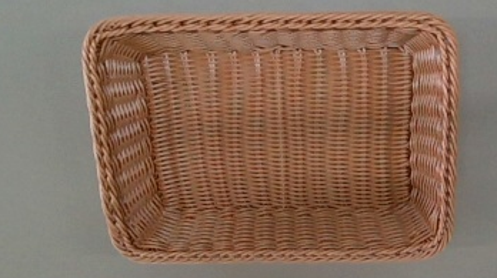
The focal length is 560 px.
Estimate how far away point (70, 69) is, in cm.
56.4
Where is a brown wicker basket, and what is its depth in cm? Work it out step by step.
Location: (272, 27)
Opposite edges: (93, 140), (457, 136)
Span in the image = sqrt((457 - 93)^2 + (140 - 136)^2) = 364 px
Physical span: about 34.4 cm
Distance = focal length * physical span / span in the image = 560 * 34.4 / 364 = 52.9 cm
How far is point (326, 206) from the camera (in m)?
0.605
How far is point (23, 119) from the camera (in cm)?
57.8
